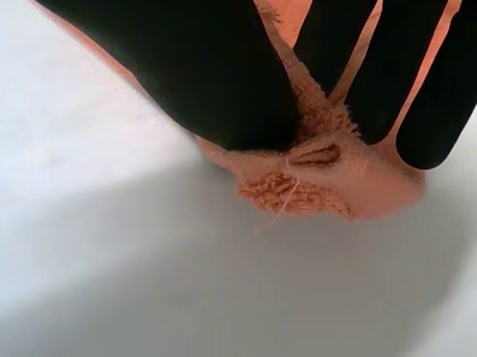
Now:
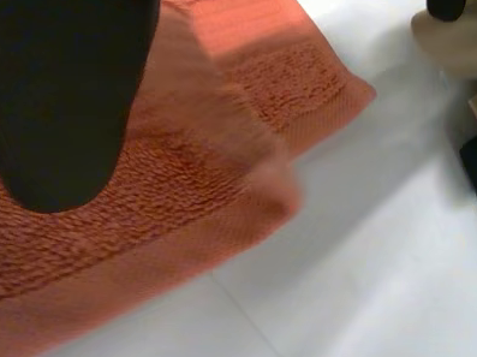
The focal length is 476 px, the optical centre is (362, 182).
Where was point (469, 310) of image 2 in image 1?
out of view
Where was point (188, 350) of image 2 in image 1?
out of view
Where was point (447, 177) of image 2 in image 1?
out of view
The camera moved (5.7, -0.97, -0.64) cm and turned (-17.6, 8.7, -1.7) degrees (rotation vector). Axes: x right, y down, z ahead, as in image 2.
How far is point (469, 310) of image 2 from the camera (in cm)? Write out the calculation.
In image 1: out of view, so can't triangulate
Estimated depth ≈ 21.0 cm
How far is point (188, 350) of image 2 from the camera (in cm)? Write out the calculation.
In image 1: out of view, so can't triangulate
Estimated depth ≈ 14.1 cm
